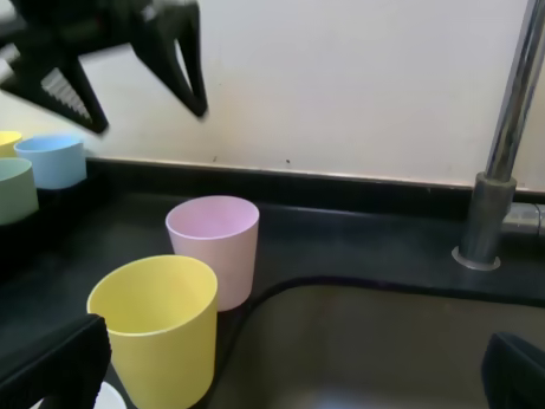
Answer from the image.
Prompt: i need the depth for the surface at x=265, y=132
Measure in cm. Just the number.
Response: 49.1

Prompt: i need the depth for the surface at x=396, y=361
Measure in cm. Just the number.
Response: 28.5

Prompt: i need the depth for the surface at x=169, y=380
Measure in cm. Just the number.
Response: 23.2

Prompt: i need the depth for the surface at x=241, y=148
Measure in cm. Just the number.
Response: 50.9

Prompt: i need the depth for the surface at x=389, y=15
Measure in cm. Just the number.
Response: 40.4

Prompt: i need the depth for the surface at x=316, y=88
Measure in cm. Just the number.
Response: 45.2

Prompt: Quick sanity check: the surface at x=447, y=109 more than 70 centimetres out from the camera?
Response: no

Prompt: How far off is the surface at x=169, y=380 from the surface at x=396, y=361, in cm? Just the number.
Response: 16.4

